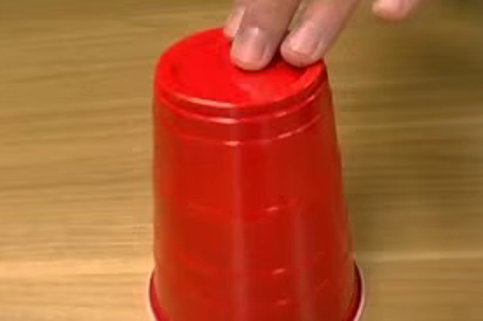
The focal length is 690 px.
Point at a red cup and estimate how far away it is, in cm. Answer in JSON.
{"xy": [257, 290], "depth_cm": 24.8}
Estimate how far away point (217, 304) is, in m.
0.25
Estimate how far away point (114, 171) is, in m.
0.38
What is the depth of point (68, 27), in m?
0.55
